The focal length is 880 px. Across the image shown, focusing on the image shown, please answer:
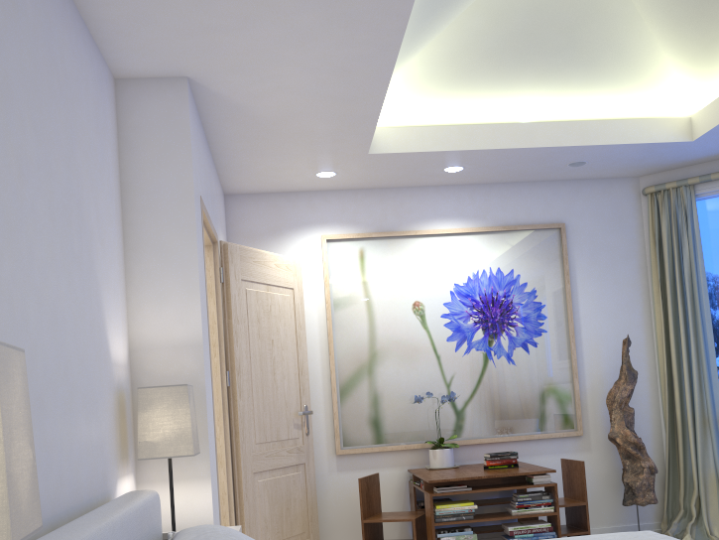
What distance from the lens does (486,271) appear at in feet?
19.6

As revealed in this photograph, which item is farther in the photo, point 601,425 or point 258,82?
point 601,425

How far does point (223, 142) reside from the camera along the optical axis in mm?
4801

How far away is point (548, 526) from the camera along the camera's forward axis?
4.87 meters

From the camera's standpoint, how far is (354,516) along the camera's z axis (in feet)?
18.6

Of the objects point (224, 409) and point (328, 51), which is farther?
point (224, 409)

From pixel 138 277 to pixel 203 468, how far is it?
839 millimetres

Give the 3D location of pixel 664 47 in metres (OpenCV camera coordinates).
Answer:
(1.75, -1.27, 5.09)

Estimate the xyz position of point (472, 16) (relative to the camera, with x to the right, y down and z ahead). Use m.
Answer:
(0.61, -1.36, 4.85)

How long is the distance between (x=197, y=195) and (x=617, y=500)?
3625 mm

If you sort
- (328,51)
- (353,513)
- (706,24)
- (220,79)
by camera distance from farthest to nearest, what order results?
(353,513) > (706,24) > (220,79) > (328,51)

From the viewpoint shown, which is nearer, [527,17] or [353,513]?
[527,17]

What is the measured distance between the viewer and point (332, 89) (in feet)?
13.5

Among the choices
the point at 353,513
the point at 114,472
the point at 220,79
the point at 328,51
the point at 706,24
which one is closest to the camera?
the point at 114,472

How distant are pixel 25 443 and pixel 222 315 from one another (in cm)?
367

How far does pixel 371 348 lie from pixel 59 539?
4.01m

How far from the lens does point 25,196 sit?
92.0 inches

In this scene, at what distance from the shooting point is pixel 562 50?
5068 mm

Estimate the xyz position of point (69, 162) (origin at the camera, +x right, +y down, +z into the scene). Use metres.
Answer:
(-0.92, -0.34, 2.87)

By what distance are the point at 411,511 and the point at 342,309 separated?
4.60 feet

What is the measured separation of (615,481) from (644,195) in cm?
200

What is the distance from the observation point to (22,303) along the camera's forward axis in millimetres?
2224

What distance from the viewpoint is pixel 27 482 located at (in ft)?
4.10
